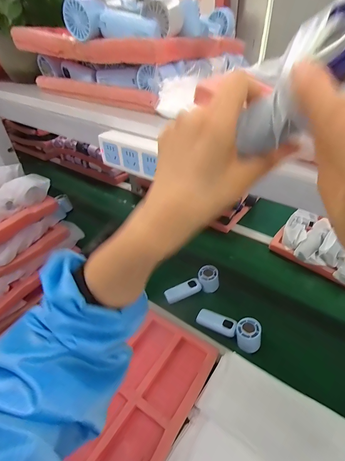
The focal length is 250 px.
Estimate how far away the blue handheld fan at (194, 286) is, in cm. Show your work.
Opposite edges: (163, 292), (218, 277)
True size ≈ 15.7 cm
Apparent size = √((218 - 163)² + (292 - 277)²) = 57 px
Depth = focal length · true size / apparent size = 250 · 15.7 / 57 = 68.9 cm
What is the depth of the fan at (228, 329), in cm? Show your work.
Opposite edges: (200, 310), (260, 346)
True size ≈ 16.7 cm
Apparent size = √((260 - 200)² + (346 - 310)²) = 70 px
Depth = focal length · true size / apparent size = 250 · 16.7 / 70 = 59.6 cm
